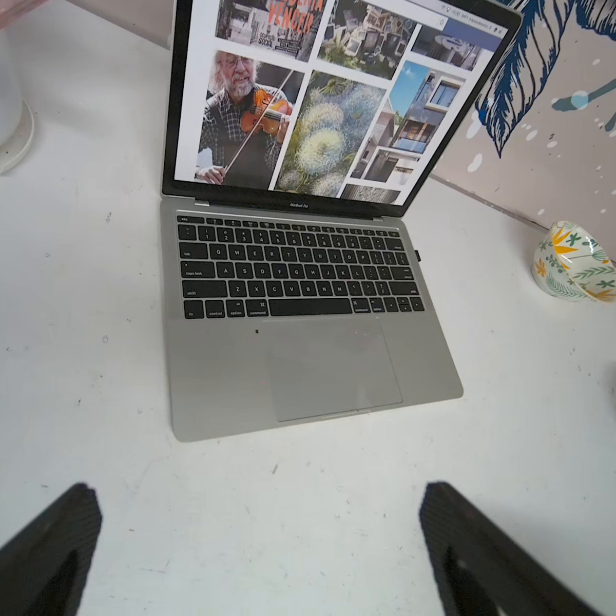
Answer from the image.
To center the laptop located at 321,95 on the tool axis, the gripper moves 5.3 centimeters right and 10.2 centimeters up.
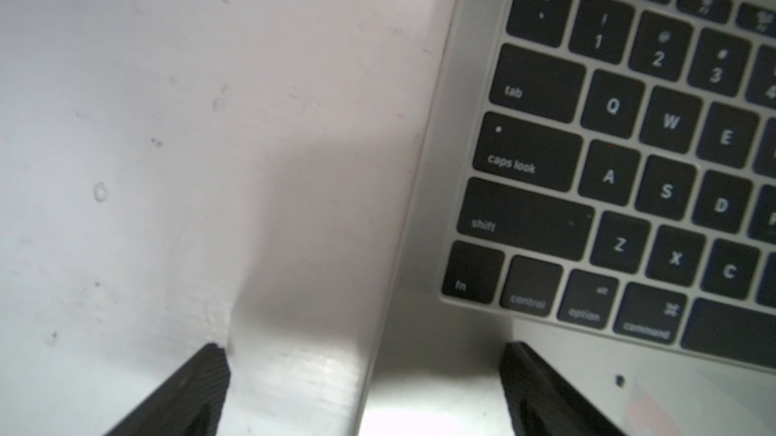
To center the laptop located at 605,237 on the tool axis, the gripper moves 6.8 centimeters right and 3.6 centimeters up.
